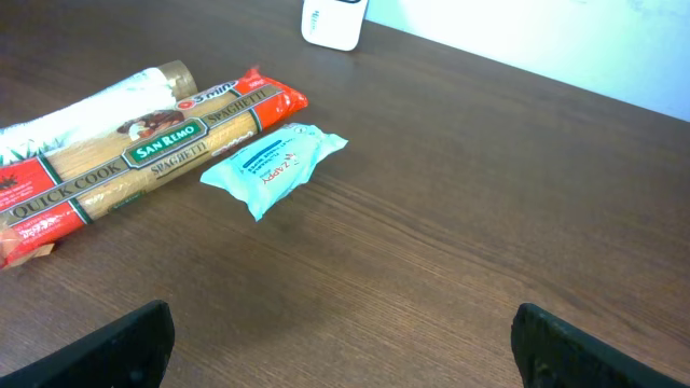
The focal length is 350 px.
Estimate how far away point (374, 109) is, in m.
0.464
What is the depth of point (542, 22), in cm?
54.1
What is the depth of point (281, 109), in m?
0.396
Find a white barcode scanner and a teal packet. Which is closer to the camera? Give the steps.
White barcode scanner: pixel (319, 30), depth ≈ 53.5 cm
Teal packet: pixel (270, 167), depth ≈ 32.5 cm
Compare the depths: 32.5 < 53.5
Answer: teal packet
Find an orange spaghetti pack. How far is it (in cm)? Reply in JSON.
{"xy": [72, 183], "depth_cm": 29.0}
